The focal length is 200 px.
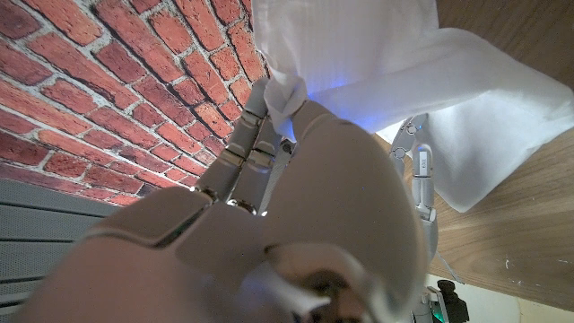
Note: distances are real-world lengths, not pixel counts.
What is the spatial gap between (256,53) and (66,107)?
1.607 feet

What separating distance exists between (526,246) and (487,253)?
80 millimetres

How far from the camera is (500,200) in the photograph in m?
0.228

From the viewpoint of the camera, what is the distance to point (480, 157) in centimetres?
21.6

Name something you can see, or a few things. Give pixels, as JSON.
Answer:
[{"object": "handkerchief", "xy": [360, 54]}]

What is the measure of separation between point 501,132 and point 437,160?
9.9cm

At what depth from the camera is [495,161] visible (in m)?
0.202

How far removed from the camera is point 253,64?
0.636 metres

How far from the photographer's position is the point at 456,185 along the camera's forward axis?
0.268 meters

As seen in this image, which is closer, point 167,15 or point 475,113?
point 475,113

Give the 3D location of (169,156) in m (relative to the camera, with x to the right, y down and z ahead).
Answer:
(-0.457, -0.041, 0.755)

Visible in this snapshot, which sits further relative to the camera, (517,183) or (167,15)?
(167,15)

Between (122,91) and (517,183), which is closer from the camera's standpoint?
(517,183)

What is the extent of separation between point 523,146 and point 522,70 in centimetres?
6.7

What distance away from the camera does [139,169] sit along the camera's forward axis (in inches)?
28.54

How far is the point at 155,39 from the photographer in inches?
17.96

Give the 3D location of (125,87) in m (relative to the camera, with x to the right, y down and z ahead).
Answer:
(-0.415, -0.187, 0.499)

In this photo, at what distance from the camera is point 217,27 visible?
503 mm
